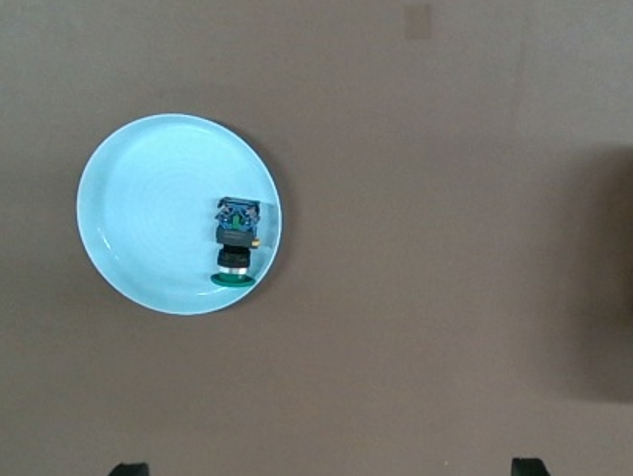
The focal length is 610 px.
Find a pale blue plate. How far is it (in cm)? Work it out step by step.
Pixel: (156, 178)
Endpoints: (179, 115), (179, 314)
Size in pixels = 314 − 115 = 199 px
Actual size ≈ 18.4 cm
Depth = focal length × actual size ÷ size in pixels = 610 × 18.4 ÷ 199 = 56.4 cm
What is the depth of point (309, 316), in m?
0.594
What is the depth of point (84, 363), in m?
0.604
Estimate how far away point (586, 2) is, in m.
0.531
